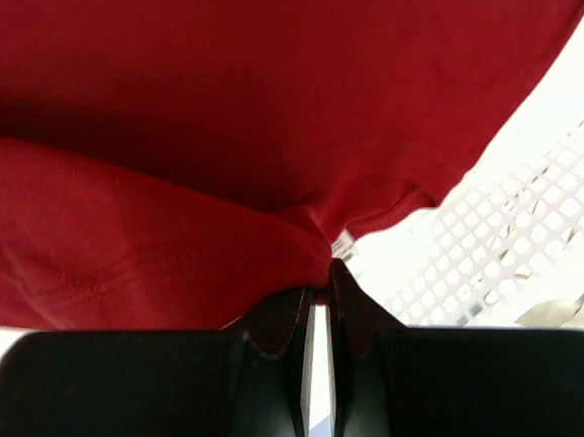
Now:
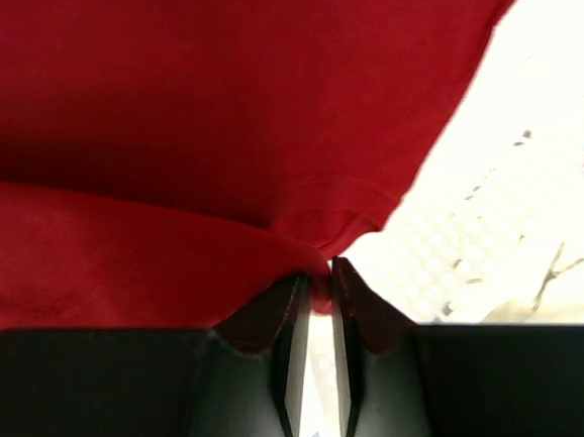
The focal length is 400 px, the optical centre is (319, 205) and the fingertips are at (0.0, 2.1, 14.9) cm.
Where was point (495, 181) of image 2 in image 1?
[554, 173]
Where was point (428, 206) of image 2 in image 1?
[485, 190]
